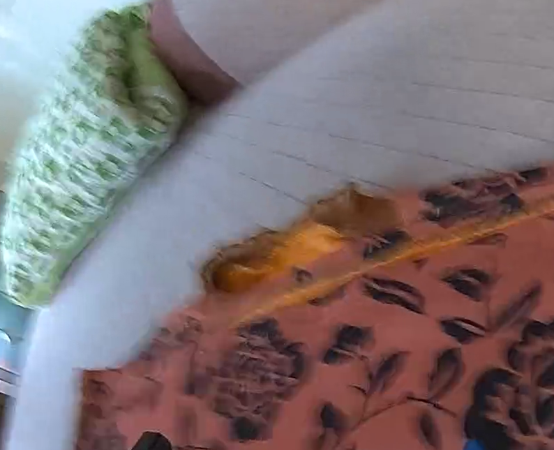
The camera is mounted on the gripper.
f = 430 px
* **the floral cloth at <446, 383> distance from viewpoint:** 15.9 cm
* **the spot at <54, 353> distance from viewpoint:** 62.6 cm
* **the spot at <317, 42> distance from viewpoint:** 54.0 cm
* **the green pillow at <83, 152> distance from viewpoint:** 62.1 cm
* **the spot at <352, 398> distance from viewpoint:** 18.5 cm
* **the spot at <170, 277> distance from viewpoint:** 43.4 cm
